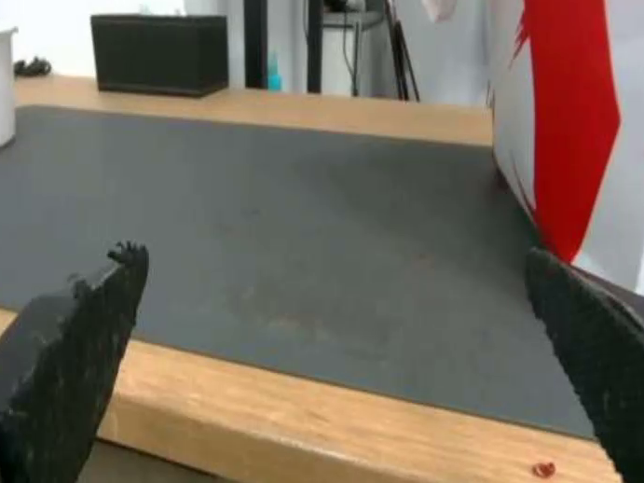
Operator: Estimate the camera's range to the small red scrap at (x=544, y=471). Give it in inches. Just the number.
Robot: 7.2
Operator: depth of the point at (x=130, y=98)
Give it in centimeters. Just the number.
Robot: 73.4
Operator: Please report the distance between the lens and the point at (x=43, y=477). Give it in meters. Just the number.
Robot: 0.073
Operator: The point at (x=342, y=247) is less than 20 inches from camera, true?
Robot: Yes
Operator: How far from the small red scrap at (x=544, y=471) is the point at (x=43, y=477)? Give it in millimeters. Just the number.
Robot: 179
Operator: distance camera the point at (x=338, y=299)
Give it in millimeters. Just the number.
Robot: 267
